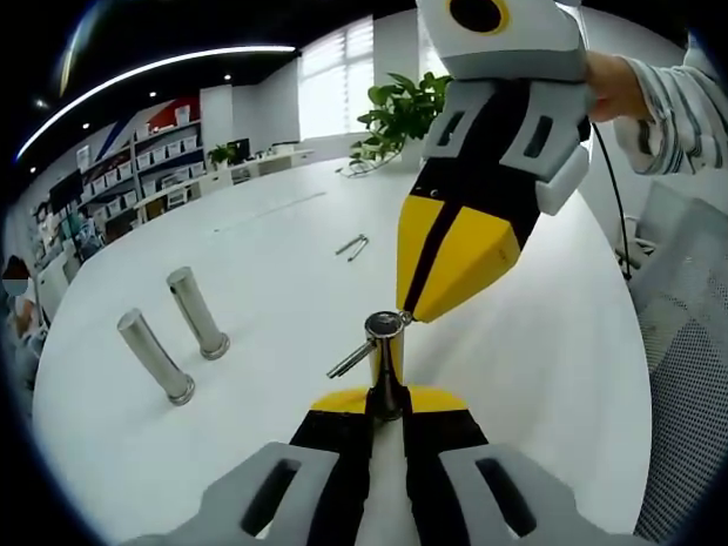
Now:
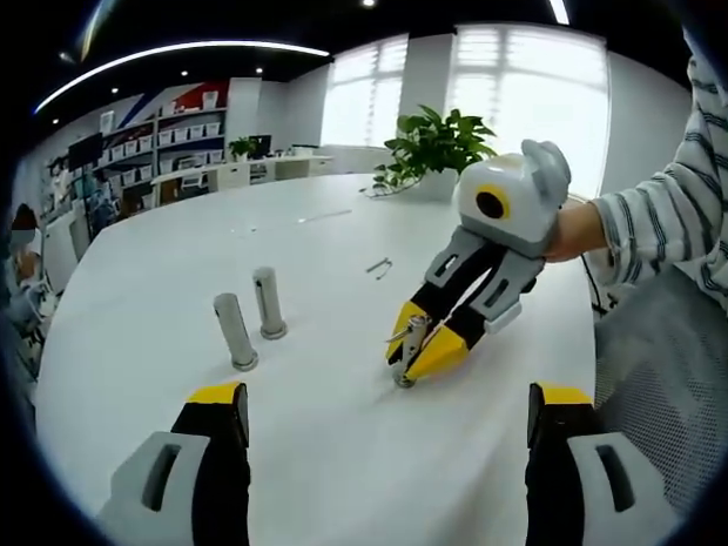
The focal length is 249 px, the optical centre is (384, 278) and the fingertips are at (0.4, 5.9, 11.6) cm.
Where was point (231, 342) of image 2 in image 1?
[152, 370]
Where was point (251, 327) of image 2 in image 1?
[188, 347]
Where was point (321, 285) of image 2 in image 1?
[279, 280]
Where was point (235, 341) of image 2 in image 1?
[155, 368]
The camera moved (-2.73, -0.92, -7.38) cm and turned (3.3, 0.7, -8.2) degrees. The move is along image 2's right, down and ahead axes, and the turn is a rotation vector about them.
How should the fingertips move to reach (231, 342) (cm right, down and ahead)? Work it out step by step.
Match in image 1: (152, 370)
Lens distortion: too large to triangulate
Depth by eye ≈ 16.0 cm
Right of the camera ≈ -11.7 cm
Down from the camera ≈ 4.9 cm
Offset = (right, down, depth) − fingertips = (-11.7, 4.9, 16.0) − (0.4, 5.9, 11.6) = (-12.1, -1.0, 4.4) cm
Between the fingers? no
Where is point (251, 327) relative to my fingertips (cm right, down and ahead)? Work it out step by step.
Match in image 1: (188, 347)
Lens distortion: too large to triangulate
Depth by eye ≈ 21.9 cm
Right of the camera ≈ -13.1 cm
Down from the camera ≈ 4.8 cm
Offset = (right, down, depth) − fingertips = (-13.1, 4.8, 21.9) − (0.4, 5.9, 11.6) = (-13.5, -1.1, 10.3) cm
Between the fingers? no
